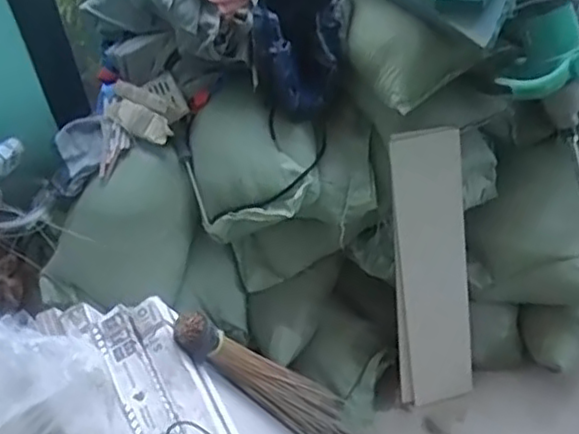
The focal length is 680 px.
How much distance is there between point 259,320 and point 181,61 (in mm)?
528

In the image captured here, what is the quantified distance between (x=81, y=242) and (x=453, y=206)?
0.716 m

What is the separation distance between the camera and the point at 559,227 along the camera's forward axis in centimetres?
138.7

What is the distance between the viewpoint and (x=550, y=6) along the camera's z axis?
114.0 cm

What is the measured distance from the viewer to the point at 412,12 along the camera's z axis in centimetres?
121.5

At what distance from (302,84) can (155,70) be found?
0.298 metres

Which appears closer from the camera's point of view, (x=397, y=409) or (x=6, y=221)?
(x=6, y=221)

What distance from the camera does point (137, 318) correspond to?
3.107 ft

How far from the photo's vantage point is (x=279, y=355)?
136.4cm

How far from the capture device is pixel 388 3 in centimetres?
123.4

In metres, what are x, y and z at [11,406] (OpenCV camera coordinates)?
(-0.334, 0.227, 0.824)

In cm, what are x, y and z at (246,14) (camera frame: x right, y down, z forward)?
(-7.8, -36.8, 122.6)

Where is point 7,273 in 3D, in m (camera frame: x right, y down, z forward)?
(-0.539, 0.108, 1.307)

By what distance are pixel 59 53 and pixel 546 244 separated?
1057 millimetres

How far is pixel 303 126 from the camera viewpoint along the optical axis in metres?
1.276

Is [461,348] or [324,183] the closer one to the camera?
[324,183]

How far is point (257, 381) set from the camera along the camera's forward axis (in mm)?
1101

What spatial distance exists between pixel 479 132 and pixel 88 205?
0.784 meters

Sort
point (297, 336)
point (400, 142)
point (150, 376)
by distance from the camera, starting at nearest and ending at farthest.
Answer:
point (150, 376)
point (400, 142)
point (297, 336)

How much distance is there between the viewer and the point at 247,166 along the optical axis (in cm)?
123.9

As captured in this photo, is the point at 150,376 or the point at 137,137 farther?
the point at 137,137

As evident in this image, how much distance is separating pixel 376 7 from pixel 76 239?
0.709m

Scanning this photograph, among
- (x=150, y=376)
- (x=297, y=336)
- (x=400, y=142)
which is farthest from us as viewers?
(x=297, y=336)
